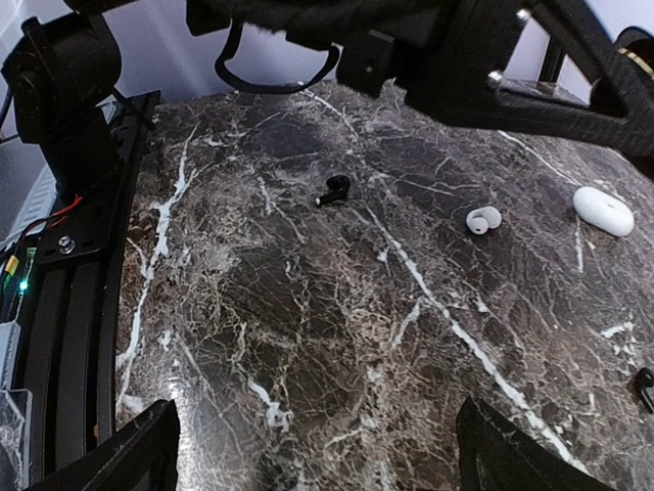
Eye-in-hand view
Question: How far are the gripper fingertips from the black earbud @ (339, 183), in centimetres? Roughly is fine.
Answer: About 19 cm

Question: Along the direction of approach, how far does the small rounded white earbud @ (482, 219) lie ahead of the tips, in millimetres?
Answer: About 156 mm

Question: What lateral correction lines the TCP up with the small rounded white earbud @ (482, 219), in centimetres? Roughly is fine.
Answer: Right: 12 cm

